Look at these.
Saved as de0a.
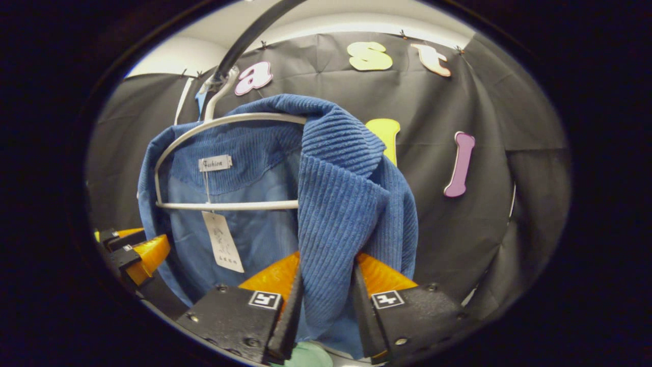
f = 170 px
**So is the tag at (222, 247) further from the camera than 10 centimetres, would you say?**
Yes.

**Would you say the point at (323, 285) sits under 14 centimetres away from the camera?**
Yes.

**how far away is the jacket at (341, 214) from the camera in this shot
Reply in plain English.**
The depth is 9.2 centimetres.

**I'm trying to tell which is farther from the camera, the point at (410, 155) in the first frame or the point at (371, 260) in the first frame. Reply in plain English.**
The point at (410, 155) in the first frame is further.

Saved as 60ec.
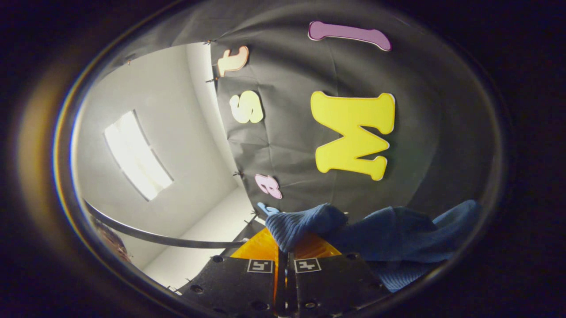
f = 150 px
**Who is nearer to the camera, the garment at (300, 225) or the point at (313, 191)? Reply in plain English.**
I'd say the garment at (300, 225).

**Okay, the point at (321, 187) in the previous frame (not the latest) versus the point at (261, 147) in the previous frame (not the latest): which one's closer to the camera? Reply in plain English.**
The point at (321, 187) in the previous frame (not the latest).

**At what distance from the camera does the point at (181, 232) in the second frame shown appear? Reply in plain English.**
Close to 160.5 centimetres.

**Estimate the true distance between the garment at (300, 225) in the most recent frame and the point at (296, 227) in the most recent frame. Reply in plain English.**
Just about 0.4 centimetres.

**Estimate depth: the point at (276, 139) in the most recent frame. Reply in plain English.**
Approximately 68.9 centimetres.

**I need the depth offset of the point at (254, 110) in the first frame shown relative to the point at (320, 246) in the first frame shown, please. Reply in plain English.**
Close to 2.4 centimetres.

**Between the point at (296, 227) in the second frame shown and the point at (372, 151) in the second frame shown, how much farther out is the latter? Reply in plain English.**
My estimate is 30.4 centimetres.

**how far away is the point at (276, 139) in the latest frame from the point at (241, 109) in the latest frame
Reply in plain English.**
That's roughly 31.3 centimetres.

